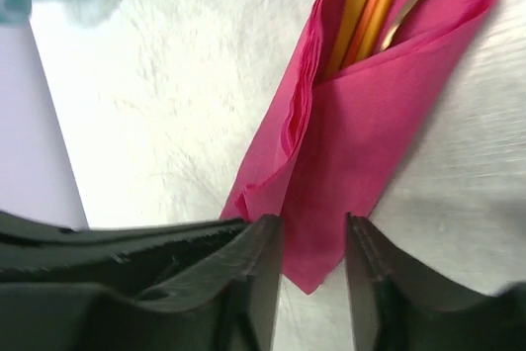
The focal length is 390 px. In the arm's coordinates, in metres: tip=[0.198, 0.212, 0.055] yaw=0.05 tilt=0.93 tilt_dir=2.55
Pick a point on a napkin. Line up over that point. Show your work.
Napkin: at (332, 138)
Where the gripper would land: (378, 187)
Offset right in the picture: about -0.019 m
Offset up in the picture: about 0.021 m
Picture right, in the arm's axes = (cos(yaw), sin(yaw)) = (cos(0.05), sin(0.05)) = (0.999, 0.050)
Picture up, in the arm's axes = (-sin(yaw), cos(yaw)) = (-0.050, 0.999)
Move = offset right * picture right + offset up * picture up = -0.019 * (0.999, 0.050) + 0.021 * (-0.050, 0.999) = (-0.020, 0.020) m
Goal = tip + move = (0.198, 0.212) + (-0.020, 0.020) = (0.178, 0.232) m
Length of the move = sqrt((-0.020)^2 + 0.020^2) = 0.028 m
Lined up to begin with (within 0.02 m)? 0.028 >= 0.02, so no
